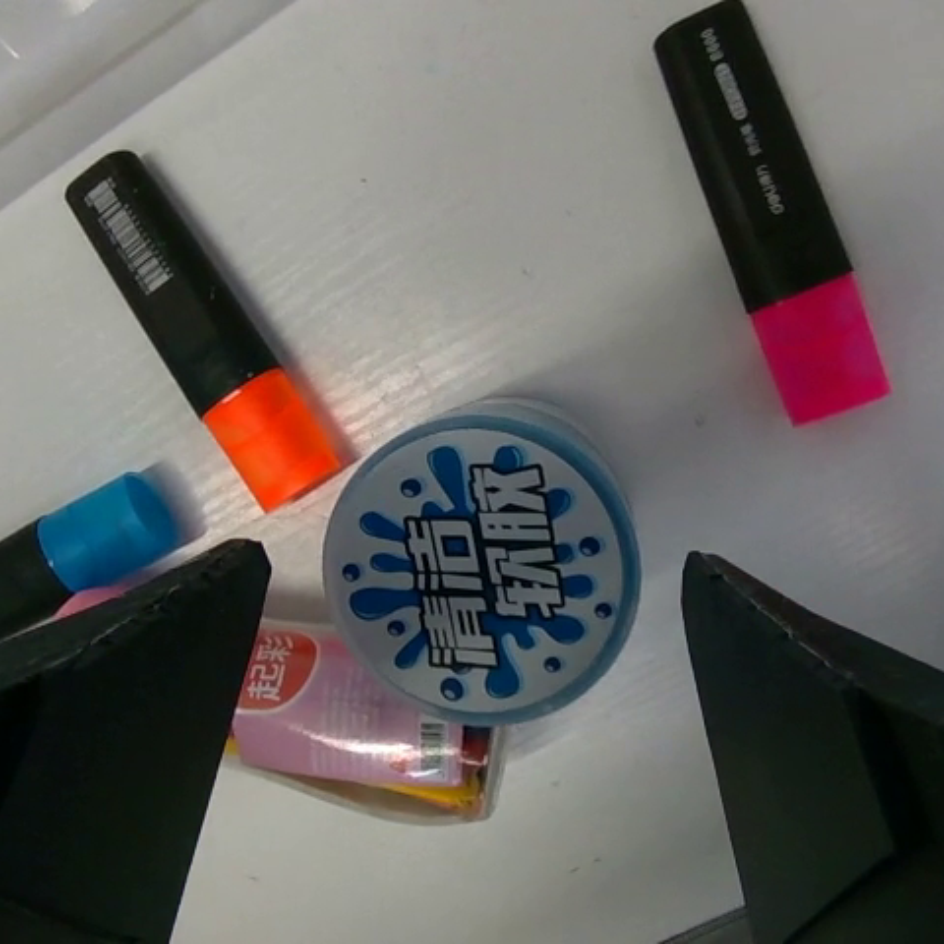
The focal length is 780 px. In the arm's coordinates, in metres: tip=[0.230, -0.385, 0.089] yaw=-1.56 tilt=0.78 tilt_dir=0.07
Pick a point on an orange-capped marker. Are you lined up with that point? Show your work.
Orange-capped marker: pixel (207, 335)
Where the gripper would land, going straight down: (469, 563)
Gap right in the image ≈ -0.076 m
Gap up in the image ≈ 0.049 m
Image right, in the arm's axes = (cos(yaw), sin(yaw)) = (cos(-1.56), sin(-1.56)) = (0.011, -1.000)
Image up, in the arm's axes = (-sin(yaw), cos(yaw)) = (1.000, 0.011)
Move = gap right * image right + gap up * image up = -0.076 * (0.011, -1.000) + 0.049 * (1.000, 0.011) = (0.048, 0.077) m
New position = tip + move = (0.230, -0.385) + (0.048, 0.077) = (0.278, -0.308) m
Distance to move = sqrt(0.048^2 + 0.077^2) = 0.091 m
Lined up (within 0.02 m)? 0.091 >= 0.02, so no
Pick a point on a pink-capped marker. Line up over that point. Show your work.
Pink-capped marker: pixel (775, 207)
Where the gripper would land, going straight down: (469, 563)
Gap right in the image ≈ 0.069 m
Gap up in the image ≈ 0.078 m
Image right, in the arm's axes = (cos(yaw), sin(yaw)) = (cos(-1.56), sin(-1.56)) = (0.011, -1.000)
Image up, in the arm's axes = (-sin(yaw), cos(yaw)) = (1.000, 0.011)
Move = gap right * image right + gap up * image up = 0.069 * (0.011, -1.000) + 0.078 * (1.000, 0.011) = (0.079, -0.068) m
New position = tip + move = (0.230, -0.385) + (0.079, -0.068) = (0.309, -0.453) m
Distance to move = sqrt(0.079^2 + (-0.068)^2) = 0.104 m
Lined up before moving (within 0.02 m)? 0.104 >= 0.02, so no
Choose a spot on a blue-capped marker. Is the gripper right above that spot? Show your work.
Blue-capped marker: pixel (30, 571)
Where the gripper would land, going straight down: (469, 563)
Gap right in the image ≈ -0.134 m
Gap up in the image ≈ -0.019 m
Image right, in the arm's axes = (cos(yaw), sin(yaw)) = (cos(-1.56), sin(-1.56)) = (0.011, -1.000)
Image up, in the arm's axes = (-sin(yaw), cos(yaw)) = (1.000, 0.011)
Move = gap right * image right + gap up * image up = -0.134 * (0.011, -1.000) + (-0.019) * (1.000, 0.011) = (-0.020, 0.134) m
New position = tip + move = (0.230, -0.385) + (-0.020, 0.134) = (0.210, -0.251) m
Distance to move = sqrt((-0.020)^2 + 0.134^2) = 0.135 m
Lined up (within 0.02 m)? 0.135 >= 0.02, so no
